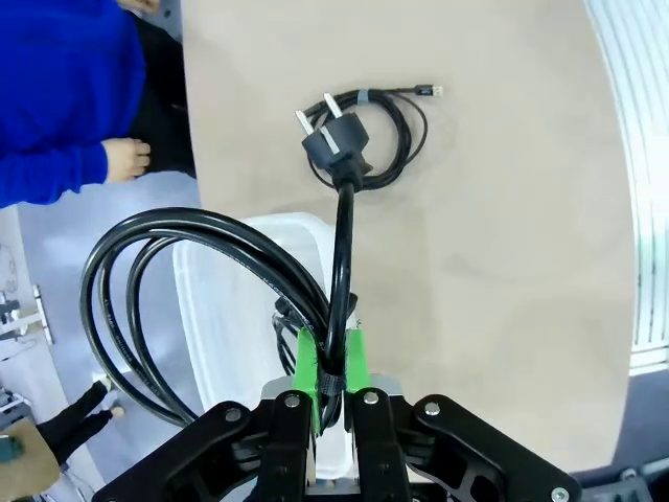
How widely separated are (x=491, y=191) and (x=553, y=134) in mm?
107

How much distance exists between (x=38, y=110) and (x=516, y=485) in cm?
68.3

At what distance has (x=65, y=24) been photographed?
1.342ft

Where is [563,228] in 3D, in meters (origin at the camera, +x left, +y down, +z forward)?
(-0.275, -0.036, 0.395)

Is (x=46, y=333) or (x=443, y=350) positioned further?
(x=46, y=333)

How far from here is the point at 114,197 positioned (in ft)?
5.994

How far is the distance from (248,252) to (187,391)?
2051 millimetres

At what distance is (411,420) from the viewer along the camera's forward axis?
0.331ft

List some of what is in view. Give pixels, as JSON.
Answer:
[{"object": "held cable", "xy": [210, 224]}]

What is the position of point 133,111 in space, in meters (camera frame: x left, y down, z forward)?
(0.385, -0.282, 0.620)

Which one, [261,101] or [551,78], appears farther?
[261,101]

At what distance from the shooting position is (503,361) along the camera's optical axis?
446 millimetres

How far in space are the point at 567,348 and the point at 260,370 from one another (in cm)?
44.1

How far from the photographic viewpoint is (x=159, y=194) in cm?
170.8

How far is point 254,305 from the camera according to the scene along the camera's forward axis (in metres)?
0.543

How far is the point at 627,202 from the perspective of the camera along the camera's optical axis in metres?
0.360

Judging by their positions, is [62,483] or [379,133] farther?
[62,483]

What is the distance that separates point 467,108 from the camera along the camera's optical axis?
16.09 inches
